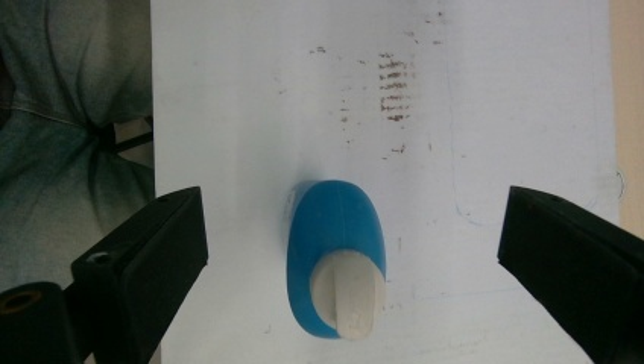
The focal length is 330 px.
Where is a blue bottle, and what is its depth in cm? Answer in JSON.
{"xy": [336, 244], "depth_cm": 15.5}
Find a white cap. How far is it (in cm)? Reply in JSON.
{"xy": [347, 279], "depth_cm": 13.9}
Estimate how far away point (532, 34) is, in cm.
36.8
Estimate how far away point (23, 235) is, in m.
0.372
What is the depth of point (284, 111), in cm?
33.0
